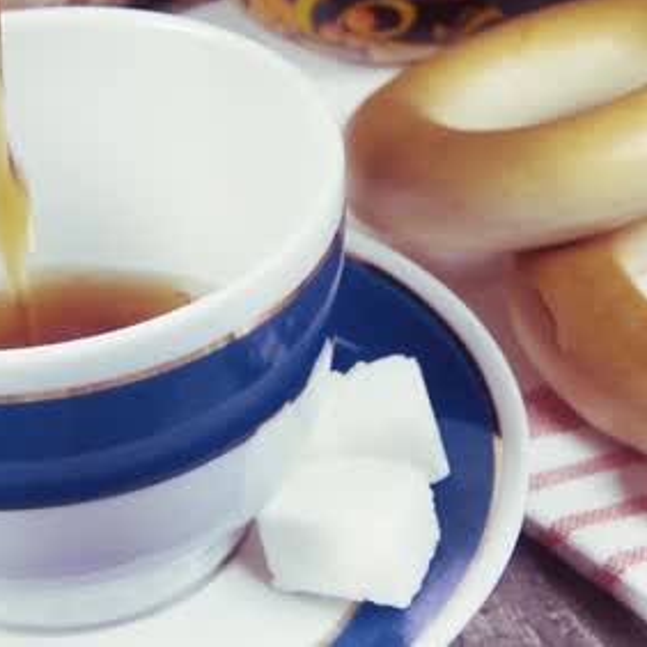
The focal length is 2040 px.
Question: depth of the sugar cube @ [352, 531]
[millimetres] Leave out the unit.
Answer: 258

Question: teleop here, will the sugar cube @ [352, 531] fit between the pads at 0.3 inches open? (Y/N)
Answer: N

